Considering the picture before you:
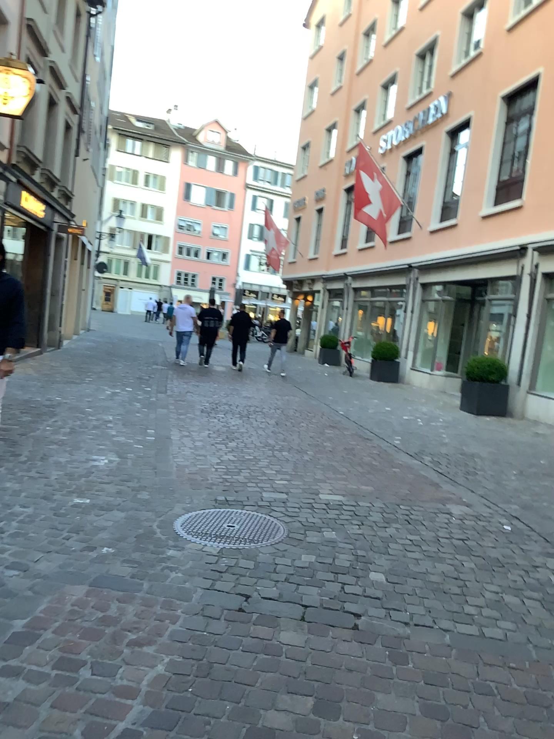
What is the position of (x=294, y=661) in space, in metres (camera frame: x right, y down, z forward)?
(0.07, 1.17, 2.41)

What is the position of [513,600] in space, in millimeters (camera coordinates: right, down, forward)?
(1252, 1258, 3244)

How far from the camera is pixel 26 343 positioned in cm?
448

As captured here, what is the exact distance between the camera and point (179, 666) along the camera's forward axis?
7.52 feet

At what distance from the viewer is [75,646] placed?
7.72 ft

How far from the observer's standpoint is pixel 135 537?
11.7 feet

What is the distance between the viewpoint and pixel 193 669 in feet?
7.49

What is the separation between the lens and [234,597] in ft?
9.57

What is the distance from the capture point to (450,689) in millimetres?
2330

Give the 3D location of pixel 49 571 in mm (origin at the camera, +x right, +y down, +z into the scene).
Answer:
(-1108, 1026, 3008)

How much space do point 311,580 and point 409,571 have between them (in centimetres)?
63

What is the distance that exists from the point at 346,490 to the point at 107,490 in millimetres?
1877

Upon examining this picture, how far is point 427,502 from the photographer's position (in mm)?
4840

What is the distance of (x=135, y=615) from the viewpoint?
2.65 m
